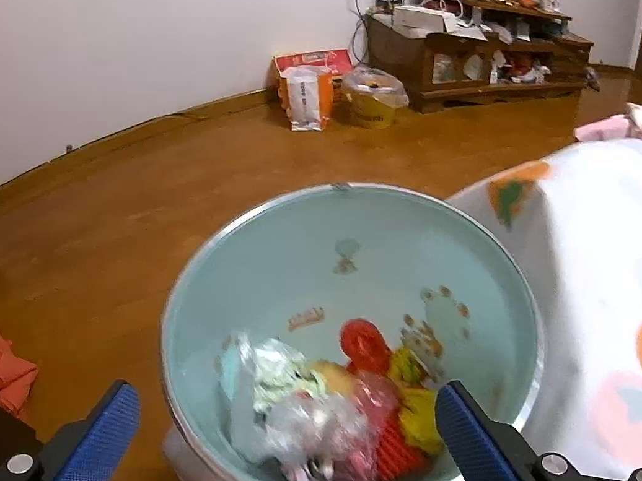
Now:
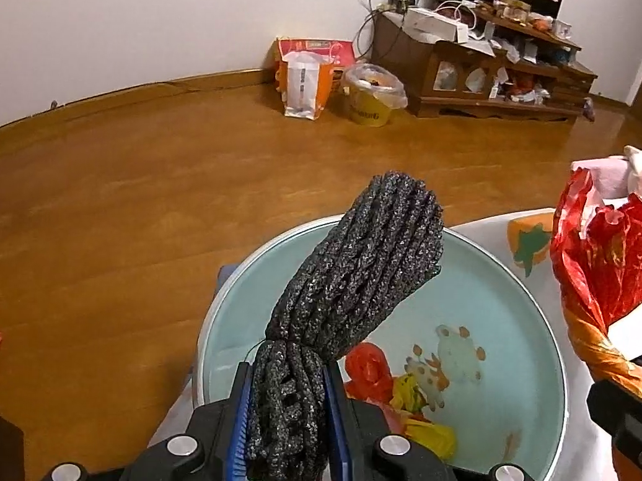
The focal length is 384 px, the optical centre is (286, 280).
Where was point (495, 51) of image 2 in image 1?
[486, 35]
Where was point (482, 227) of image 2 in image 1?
[467, 194]
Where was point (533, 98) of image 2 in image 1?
[534, 76]
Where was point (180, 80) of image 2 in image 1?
[187, 111]
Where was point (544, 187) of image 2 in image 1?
hidden
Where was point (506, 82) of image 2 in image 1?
[504, 65]
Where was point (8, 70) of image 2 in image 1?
[21, 120]
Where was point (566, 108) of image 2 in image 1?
[569, 81]
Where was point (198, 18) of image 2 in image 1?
[195, 48]
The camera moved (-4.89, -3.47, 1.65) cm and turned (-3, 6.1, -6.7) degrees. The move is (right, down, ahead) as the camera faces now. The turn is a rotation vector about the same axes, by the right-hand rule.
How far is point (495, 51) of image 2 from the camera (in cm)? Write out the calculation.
Match in image 1: (486, 35)
Lens distortion: too large to triangulate
Depth by eye ≈ 134.7 cm
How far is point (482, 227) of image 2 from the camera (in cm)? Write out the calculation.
Match in image 1: (467, 194)
Lens distortion: too large to triangulate
Depth by eye ≈ 39.1 cm
